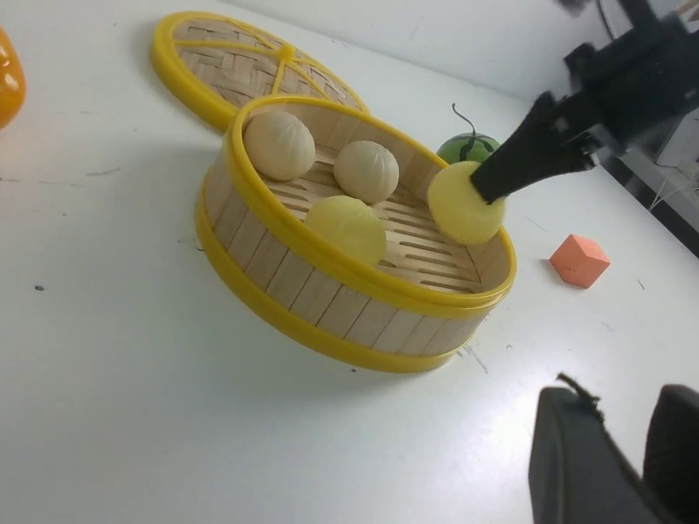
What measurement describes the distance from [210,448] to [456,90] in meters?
0.777

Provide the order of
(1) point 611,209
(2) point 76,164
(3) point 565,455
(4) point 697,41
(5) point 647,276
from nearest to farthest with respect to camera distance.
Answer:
(3) point 565,455 → (4) point 697,41 → (2) point 76,164 → (5) point 647,276 → (1) point 611,209

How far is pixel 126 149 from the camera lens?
0.452 m

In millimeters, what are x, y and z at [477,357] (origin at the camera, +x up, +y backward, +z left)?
(-68, -464, -91)

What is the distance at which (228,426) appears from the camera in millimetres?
320

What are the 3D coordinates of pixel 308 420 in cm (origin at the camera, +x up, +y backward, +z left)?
(-8.4, -34.8, 2.2)

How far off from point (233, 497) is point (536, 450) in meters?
0.210

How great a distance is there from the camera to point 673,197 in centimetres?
130.9

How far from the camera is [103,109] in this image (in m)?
0.476

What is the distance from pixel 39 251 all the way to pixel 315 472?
0.600 ft

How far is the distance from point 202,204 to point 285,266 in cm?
9.1

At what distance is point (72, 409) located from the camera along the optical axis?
0.288m

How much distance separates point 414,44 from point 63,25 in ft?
1.708

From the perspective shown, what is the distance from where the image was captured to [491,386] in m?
0.447

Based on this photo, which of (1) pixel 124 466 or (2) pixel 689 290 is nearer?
(1) pixel 124 466

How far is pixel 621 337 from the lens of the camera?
0.605m

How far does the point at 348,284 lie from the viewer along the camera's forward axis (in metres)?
0.364

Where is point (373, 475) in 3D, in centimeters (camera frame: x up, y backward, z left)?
(-11.1, -33.9, -1.3)

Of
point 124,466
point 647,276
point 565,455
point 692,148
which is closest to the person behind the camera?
point 565,455

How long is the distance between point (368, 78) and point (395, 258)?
1.390ft

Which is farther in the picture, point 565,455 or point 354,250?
point 354,250

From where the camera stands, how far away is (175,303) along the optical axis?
36.5cm

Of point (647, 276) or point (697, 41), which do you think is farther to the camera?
point (647, 276)
